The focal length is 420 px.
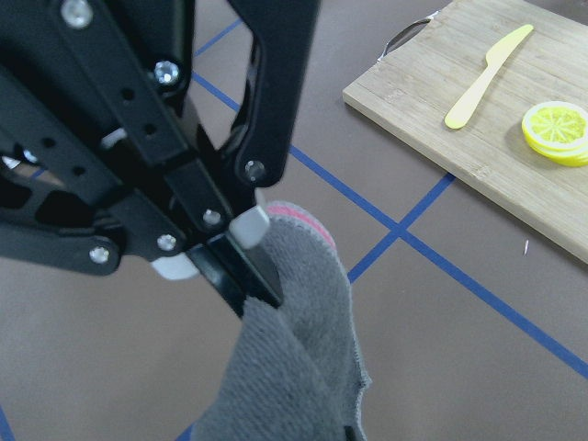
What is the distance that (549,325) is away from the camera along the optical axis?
13.57 inches

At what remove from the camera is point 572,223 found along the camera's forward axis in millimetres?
365

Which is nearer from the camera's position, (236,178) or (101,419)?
(236,178)

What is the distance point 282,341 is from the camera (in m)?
0.154

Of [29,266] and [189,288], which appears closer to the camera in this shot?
[189,288]

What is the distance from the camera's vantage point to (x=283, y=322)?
6.24 inches

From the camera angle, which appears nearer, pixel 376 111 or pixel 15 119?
pixel 15 119

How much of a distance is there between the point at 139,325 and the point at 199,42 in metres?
0.416

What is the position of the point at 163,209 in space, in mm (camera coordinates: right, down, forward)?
(-41, -3, 131)

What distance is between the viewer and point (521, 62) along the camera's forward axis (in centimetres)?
46.3

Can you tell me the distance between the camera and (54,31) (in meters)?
0.096

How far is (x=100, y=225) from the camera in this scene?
14.0cm

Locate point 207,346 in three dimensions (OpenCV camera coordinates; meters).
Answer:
(-0.082, 0.119, 0.395)

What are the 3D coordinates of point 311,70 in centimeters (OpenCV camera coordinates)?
(2.2, -19.1, 54.5)

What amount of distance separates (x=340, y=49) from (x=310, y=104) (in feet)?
0.321

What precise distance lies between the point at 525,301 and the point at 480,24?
0.335 metres

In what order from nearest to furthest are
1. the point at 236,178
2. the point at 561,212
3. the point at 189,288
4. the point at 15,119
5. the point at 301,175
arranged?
the point at 15,119, the point at 236,178, the point at 561,212, the point at 189,288, the point at 301,175

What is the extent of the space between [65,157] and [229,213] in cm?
4.9

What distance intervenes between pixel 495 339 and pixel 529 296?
4.9cm

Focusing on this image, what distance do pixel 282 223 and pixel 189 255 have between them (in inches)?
2.01

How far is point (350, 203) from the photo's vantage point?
0.438 m

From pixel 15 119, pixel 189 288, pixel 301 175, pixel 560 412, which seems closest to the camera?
pixel 15 119

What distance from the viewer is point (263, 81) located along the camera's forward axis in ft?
0.371
